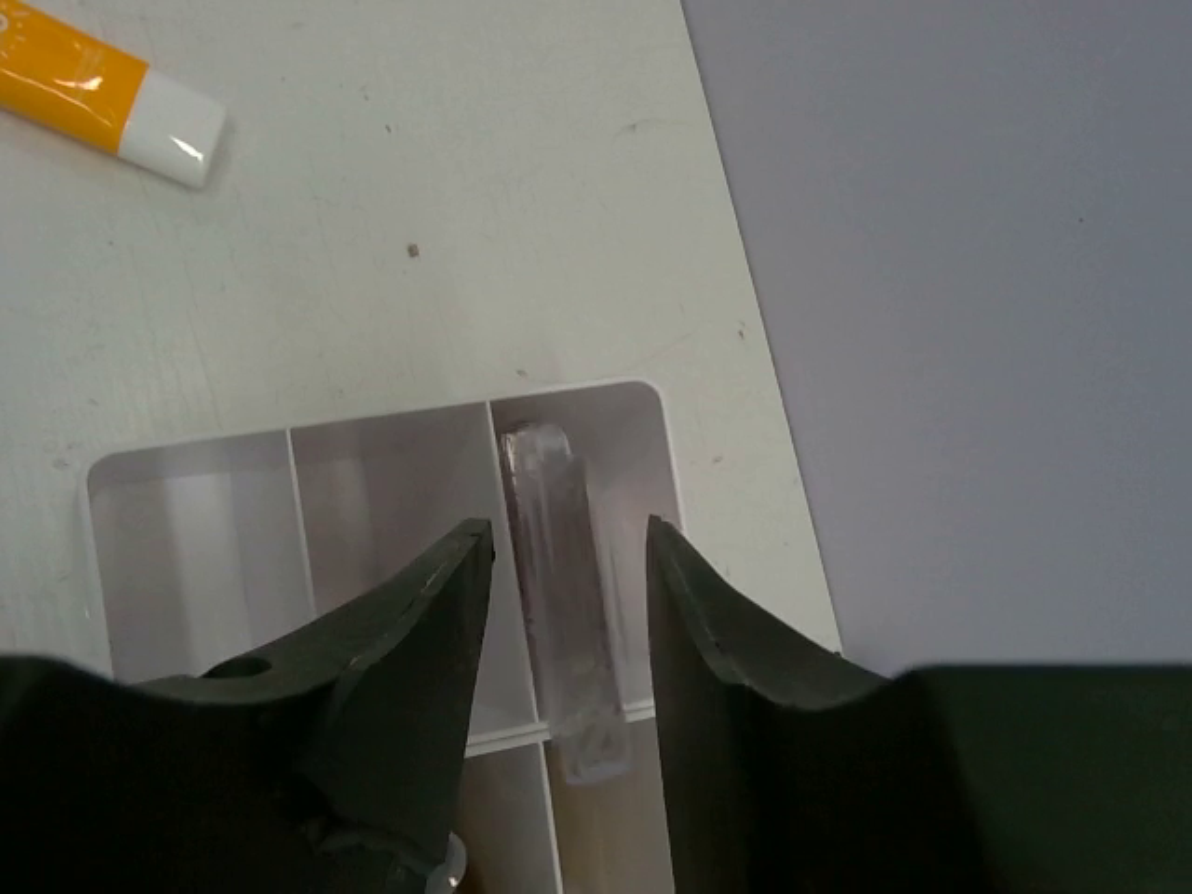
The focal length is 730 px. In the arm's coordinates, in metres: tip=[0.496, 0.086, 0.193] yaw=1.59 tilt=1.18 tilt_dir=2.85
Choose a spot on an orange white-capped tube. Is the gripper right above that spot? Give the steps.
Orange white-capped tube: pixel (67, 82)
Going straight down, the gripper lands at: (321, 563)
Error right in the image ≈ -0.099 m
Error up in the image ≈ 0.153 m
Image right, in the arm's axes = (cos(yaw), sin(yaw)) = (cos(1.59), sin(1.59)) = (-0.019, 1.000)
Image up, in the arm's axes = (-sin(yaw), cos(yaw)) = (-1.000, -0.019)
Move = error right × image right + error up × image up = -0.099 × (-0.019, 1.000) + 0.153 × (-1.000, -0.019) = (-0.151, -0.102) m
Goal = tip + move = (0.496, 0.086) + (-0.151, -0.102) = (0.345, -0.016) m
Distance to move = √((-0.151)² + (-0.102)²) = 0.182 m
Lined up (within 0.02 m)? 0.182 ≥ 0.02, so no
